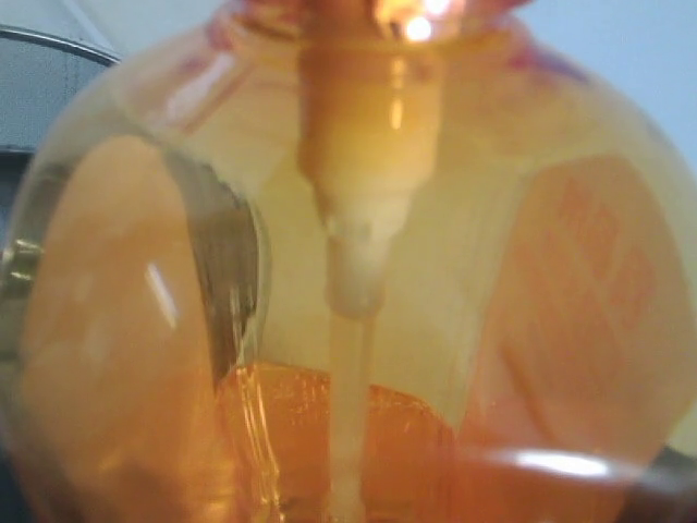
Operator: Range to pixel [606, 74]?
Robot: Roughly 384 millimeters
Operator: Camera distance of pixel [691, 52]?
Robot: Roughly 343 millimeters
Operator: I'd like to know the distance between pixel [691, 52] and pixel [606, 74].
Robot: Roughly 54 millimeters
